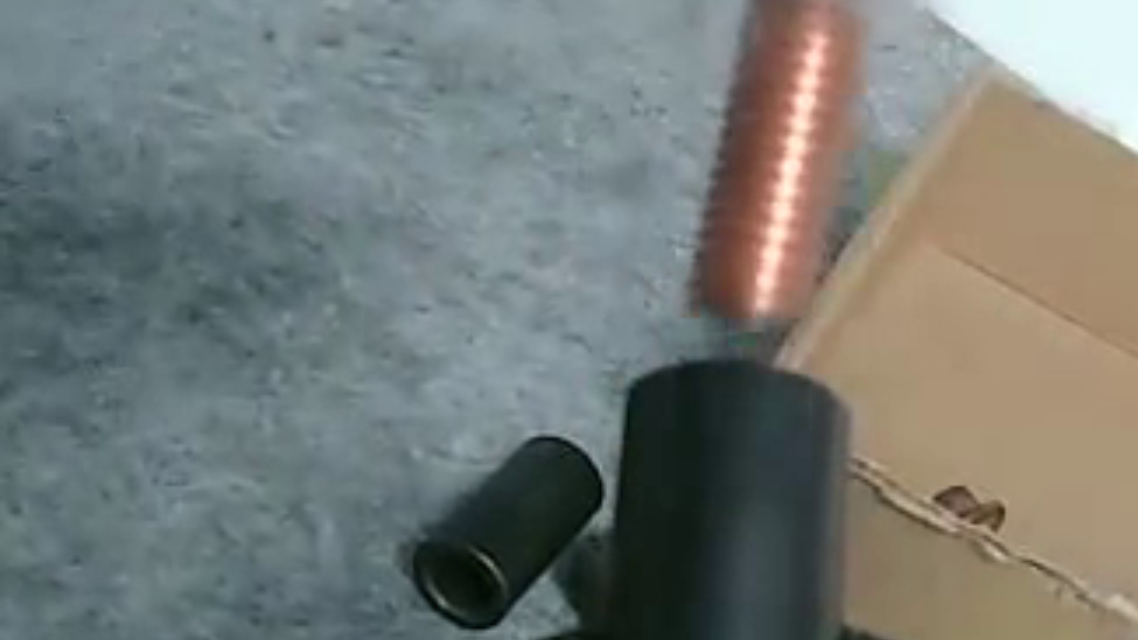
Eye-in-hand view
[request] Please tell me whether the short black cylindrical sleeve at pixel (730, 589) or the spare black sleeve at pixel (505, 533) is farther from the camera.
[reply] the spare black sleeve
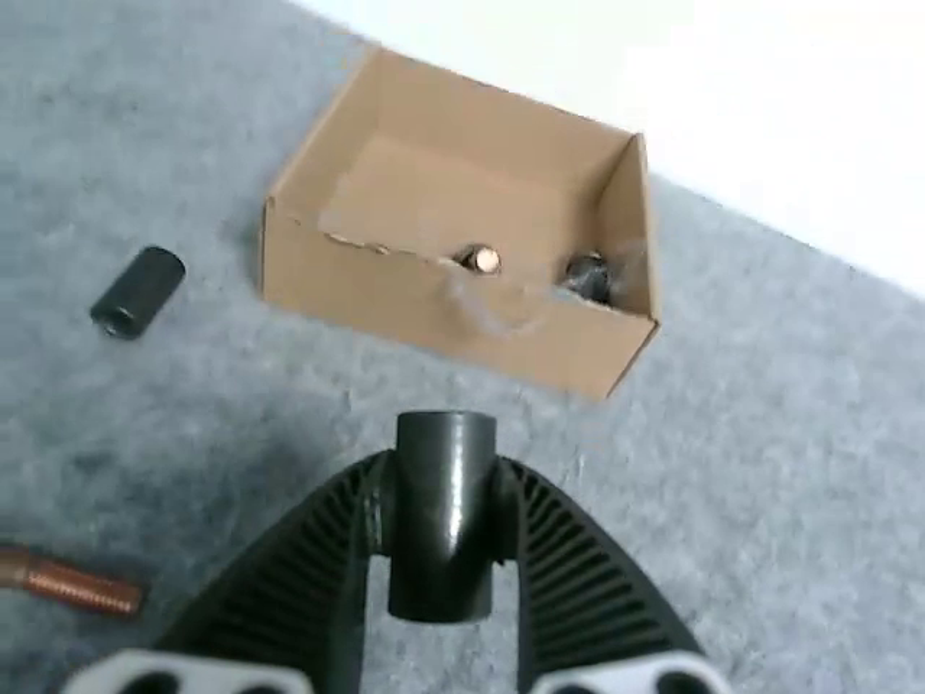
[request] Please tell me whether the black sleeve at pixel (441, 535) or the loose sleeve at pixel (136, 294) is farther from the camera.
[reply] the loose sleeve
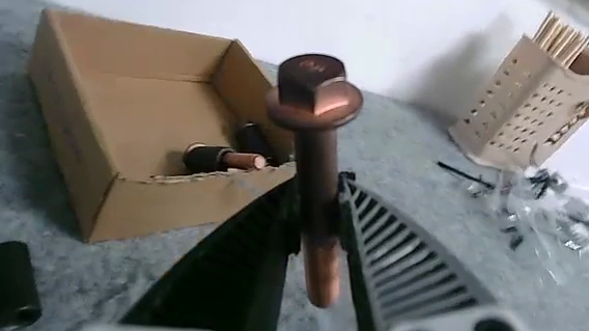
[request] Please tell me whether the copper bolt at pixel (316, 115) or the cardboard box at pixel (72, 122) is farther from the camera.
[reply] the cardboard box
